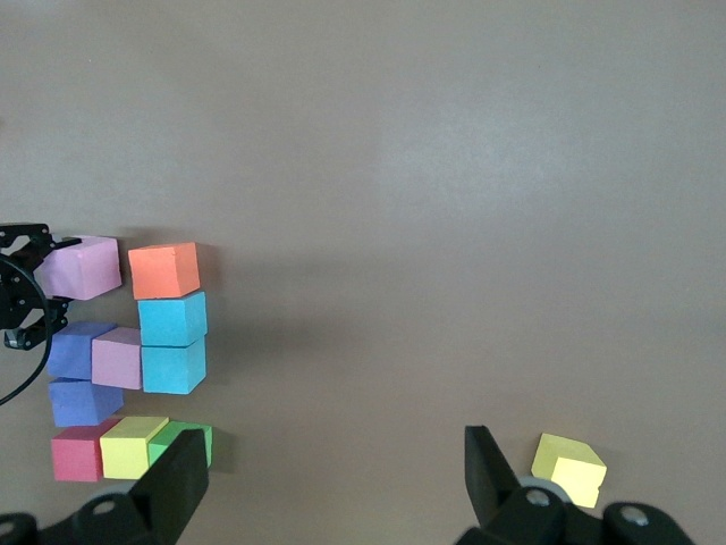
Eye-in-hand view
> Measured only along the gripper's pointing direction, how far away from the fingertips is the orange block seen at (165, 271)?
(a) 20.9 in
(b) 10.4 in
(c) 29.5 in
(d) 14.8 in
d
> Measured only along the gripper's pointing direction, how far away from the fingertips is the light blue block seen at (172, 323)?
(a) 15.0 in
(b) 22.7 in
a
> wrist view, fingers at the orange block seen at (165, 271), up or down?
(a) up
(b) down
a
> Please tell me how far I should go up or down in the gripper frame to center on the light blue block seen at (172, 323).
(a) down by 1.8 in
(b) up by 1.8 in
a
